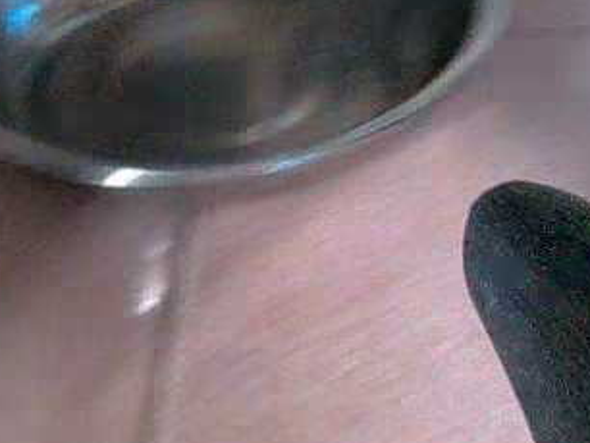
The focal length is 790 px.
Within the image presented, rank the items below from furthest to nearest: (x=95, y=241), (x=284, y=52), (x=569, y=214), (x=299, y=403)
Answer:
(x=284, y=52) → (x=95, y=241) → (x=299, y=403) → (x=569, y=214)

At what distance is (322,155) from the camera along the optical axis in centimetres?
18.1

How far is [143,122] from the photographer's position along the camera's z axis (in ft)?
0.74

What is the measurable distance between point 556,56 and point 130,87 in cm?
13.2

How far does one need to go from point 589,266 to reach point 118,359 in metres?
0.12

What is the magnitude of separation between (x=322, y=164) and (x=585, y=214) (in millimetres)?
125

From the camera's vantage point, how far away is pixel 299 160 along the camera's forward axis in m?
0.18

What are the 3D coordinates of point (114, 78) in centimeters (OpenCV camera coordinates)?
(-5.8, -4.6, 24.1)

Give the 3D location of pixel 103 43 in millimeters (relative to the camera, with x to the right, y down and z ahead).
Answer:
(-65, -60, 252)

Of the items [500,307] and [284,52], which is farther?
[284,52]

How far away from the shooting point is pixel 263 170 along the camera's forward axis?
0.18 metres

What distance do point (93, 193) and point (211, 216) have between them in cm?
3.5

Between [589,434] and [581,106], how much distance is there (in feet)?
0.56

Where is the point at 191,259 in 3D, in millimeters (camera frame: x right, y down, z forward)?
(-26, 9, 192)

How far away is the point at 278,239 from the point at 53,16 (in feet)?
0.39

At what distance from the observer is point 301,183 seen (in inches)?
8.21

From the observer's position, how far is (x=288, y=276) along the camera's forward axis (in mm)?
187

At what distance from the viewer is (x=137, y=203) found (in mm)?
205

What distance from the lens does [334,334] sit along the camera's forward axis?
176 mm

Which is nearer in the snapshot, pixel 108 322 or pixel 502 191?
pixel 502 191

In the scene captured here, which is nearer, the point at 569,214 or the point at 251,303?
the point at 569,214

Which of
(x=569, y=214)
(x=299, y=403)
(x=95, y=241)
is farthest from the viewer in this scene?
(x=95, y=241)

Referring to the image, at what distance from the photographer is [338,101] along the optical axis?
8.94 inches
